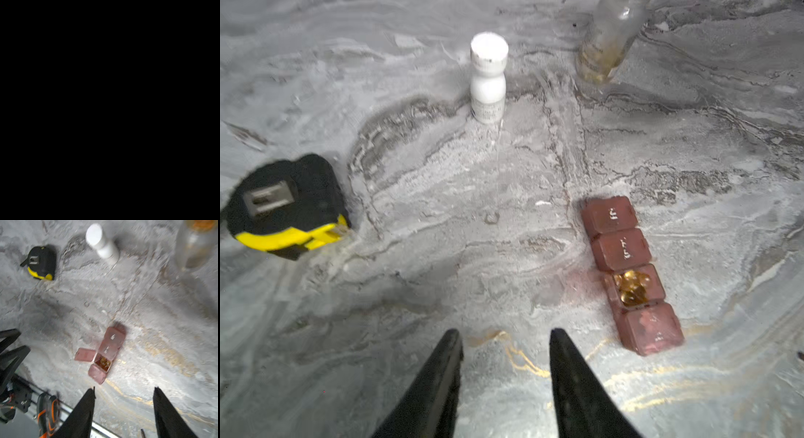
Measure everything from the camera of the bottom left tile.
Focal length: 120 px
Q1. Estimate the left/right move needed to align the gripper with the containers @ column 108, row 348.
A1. 3.0 centimetres left.

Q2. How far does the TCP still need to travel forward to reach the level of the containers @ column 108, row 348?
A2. Approximately 14.2 centimetres.

